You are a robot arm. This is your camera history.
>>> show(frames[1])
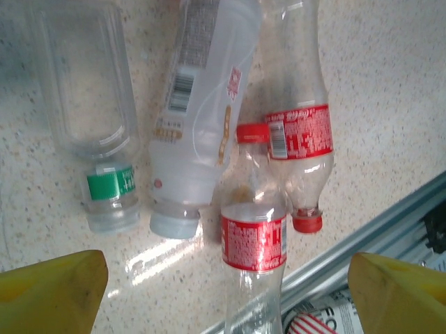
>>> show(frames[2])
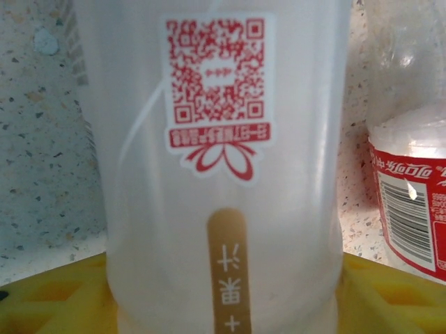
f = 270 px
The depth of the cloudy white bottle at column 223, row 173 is 4.6 centimeters.
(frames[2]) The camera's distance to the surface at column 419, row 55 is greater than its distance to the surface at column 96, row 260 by 3.4 centimeters.
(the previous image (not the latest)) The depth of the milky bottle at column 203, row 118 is 19.9 centimeters.
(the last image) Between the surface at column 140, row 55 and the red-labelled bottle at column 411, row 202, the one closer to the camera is the surface at column 140, row 55.
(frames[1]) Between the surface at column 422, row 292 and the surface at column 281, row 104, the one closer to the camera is the surface at column 422, row 292.
